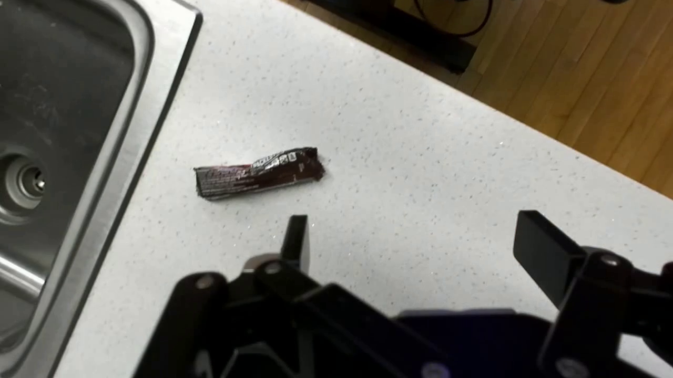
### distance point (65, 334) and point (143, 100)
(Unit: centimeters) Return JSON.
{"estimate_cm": 26}

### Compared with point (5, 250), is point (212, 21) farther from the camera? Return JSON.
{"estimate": false}

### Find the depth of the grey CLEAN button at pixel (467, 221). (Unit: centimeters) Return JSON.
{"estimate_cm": null}

